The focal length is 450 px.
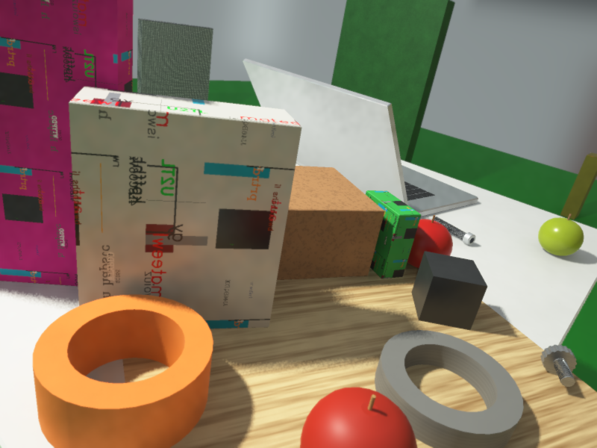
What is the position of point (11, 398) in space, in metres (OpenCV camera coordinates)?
(-0.199, 0.121, 0.311)

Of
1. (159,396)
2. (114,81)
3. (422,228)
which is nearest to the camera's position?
(159,396)

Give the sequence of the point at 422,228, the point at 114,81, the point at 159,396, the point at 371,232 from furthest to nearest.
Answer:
1. the point at 422,228
2. the point at 371,232
3. the point at 114,81
4. the point at 159,396

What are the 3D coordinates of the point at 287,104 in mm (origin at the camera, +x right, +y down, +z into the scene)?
(-19, -211, 787)

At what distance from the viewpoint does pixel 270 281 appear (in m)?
0.403

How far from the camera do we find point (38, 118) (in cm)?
36.5

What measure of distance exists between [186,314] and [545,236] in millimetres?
582

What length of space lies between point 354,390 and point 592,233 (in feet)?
2.460

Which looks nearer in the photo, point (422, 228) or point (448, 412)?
point (448, 412)

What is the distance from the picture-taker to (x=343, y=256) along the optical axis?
0.520 metres

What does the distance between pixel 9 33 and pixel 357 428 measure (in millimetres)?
371

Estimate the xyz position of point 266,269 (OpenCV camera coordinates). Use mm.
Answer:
(-28, 40, 396)

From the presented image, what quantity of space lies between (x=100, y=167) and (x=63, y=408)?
160 millimetres

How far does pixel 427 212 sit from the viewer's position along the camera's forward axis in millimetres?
767

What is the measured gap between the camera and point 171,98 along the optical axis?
0.359 m

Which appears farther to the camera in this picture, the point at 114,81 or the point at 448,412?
the point at 114,81

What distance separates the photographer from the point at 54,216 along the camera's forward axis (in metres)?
0.402

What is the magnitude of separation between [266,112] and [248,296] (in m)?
0.163

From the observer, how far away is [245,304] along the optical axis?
407 millimetres

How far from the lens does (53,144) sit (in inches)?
14.77

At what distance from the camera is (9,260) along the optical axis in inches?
16.37

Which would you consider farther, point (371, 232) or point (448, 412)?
point (371, 232)

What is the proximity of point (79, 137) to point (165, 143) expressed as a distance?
57 millimetres
